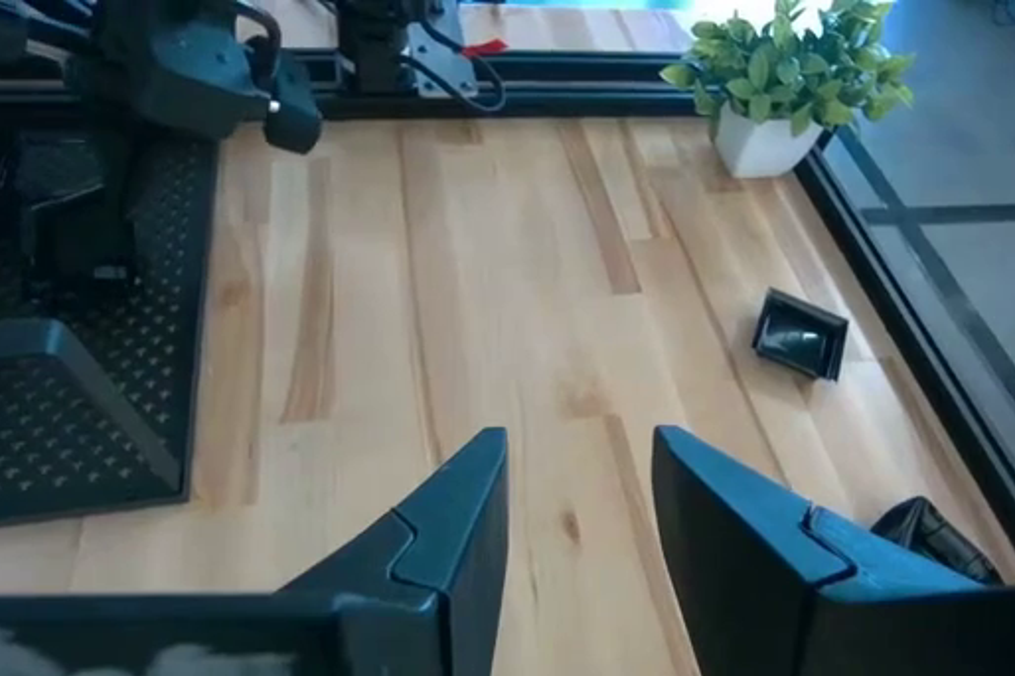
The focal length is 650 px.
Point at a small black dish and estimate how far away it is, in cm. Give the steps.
Location: (798, 338)
Edges: (759, 319), (841, 352)
Size in pixels = √((841 - 759)² + (352 - 319)²) = 88 px
Actual size ≈ 6.1 cm
Depth = focal length · actual size / size in pixels = 650 · 6.1 / 88 = 45.1 cm
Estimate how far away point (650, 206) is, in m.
0.53
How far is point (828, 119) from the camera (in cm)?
47.2
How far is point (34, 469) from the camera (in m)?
0.34
